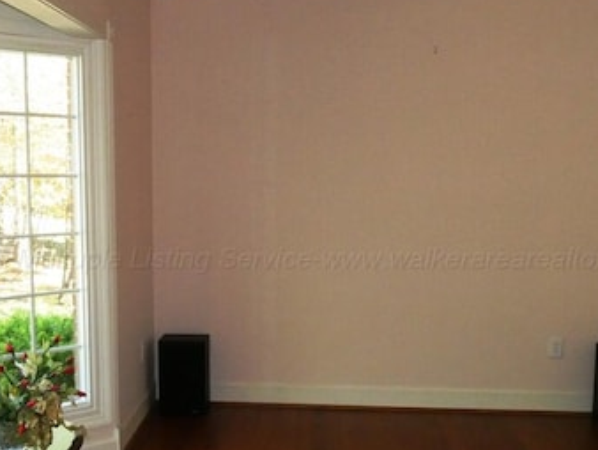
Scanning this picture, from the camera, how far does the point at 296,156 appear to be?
4.91m

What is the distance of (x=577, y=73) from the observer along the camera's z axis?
4885 mm

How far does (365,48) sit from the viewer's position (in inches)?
192

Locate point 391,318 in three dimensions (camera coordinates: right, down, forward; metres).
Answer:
(0.62, 0.63, 4.98)

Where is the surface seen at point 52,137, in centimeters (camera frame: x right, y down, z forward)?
(-127, -45, 364)

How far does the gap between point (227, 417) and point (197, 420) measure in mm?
213

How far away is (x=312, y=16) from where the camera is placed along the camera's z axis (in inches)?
191

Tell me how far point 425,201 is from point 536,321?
3.59 feet

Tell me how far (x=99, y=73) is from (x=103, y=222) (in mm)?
769

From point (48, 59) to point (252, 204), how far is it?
1.77 meters

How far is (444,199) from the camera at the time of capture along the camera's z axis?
4923 millimetres

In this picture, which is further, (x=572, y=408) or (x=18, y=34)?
(x=572, y=408)

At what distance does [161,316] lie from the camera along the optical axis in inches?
196

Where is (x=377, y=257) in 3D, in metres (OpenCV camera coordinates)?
(0.52, 0.22, 4.95)

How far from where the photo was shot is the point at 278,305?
498 cm

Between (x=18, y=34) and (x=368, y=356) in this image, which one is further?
(x=368, y=356)

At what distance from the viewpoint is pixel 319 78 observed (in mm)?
4873

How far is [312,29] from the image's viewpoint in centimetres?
486

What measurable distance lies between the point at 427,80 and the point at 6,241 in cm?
287

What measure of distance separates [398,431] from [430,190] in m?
1.57

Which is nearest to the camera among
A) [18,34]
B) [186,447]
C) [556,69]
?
[18,34]

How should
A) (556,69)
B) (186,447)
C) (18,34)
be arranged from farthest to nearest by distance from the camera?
1. (556,69)
2. (186,447)
3. (18,34)

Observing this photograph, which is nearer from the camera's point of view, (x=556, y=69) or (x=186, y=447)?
(x=186, y=447)
